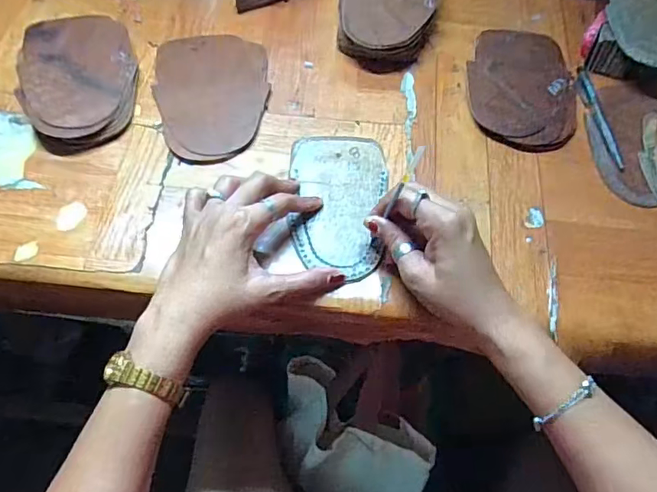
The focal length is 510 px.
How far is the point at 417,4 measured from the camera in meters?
0.55

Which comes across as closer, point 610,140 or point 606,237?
point 606,237

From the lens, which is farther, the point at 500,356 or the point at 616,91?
the point at 616,91

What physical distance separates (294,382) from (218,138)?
34.2 cm

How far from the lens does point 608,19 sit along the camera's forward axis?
55.3 cm

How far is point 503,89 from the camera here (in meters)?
0.52

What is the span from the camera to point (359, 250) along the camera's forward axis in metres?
0.42

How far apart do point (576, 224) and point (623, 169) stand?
0.09 meters

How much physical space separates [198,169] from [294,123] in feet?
0.35

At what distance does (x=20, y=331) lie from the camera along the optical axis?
1.16 meters

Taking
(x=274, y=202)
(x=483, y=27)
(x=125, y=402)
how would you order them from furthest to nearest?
(x=483, y=27) → (x=274, y=202) → (x=125, y=402)

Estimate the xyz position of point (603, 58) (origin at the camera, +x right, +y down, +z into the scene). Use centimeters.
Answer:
(30.0, -20.4, 54.9)

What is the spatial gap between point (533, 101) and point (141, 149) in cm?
38.8

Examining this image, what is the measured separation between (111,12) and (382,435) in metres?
0.55

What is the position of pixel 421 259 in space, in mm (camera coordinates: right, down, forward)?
(68, 10, 371)

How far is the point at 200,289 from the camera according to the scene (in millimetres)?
358

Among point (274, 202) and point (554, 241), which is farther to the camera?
point (554, 241)

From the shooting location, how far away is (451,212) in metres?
0.35

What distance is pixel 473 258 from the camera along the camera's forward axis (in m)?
0.36

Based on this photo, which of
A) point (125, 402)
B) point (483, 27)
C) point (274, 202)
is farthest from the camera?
point (483, 27)

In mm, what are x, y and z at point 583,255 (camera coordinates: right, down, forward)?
(218, 8, 430)

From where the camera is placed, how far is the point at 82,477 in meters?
0.31

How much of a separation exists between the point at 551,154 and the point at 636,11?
216 millimetres
